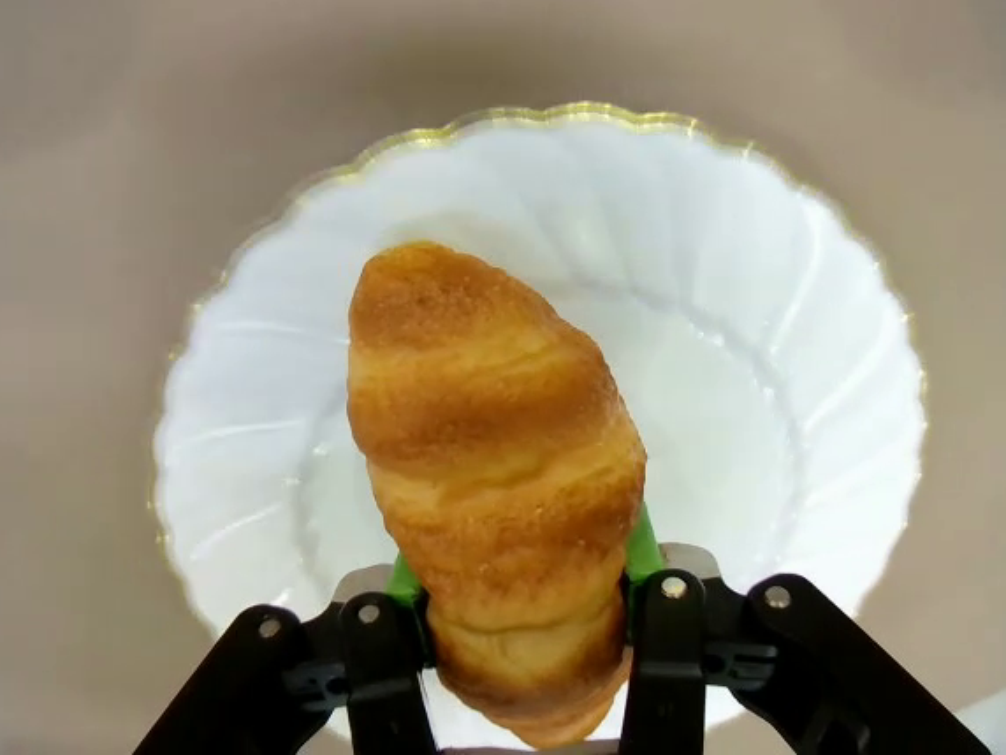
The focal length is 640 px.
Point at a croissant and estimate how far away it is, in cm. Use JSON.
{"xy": [496, 437], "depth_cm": 10.3}
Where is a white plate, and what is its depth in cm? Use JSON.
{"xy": [746, 322], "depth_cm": 14.7}
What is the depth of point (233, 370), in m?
0.146
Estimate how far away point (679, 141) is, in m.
0.126
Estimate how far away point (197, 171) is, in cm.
14.1
